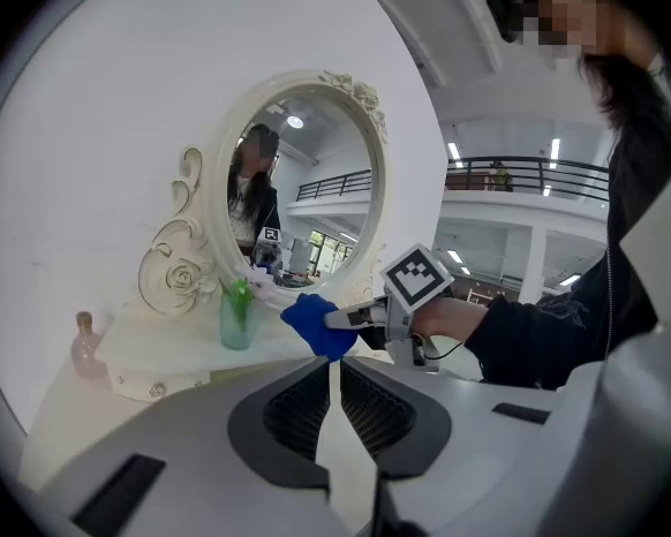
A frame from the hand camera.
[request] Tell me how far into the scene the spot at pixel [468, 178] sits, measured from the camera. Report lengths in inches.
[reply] roughly 96.0 in
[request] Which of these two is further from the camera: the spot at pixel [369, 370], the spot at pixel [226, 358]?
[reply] the spot at pixel [226, 358]
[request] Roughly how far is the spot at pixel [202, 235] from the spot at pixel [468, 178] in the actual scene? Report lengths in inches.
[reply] roughly 147.5 in
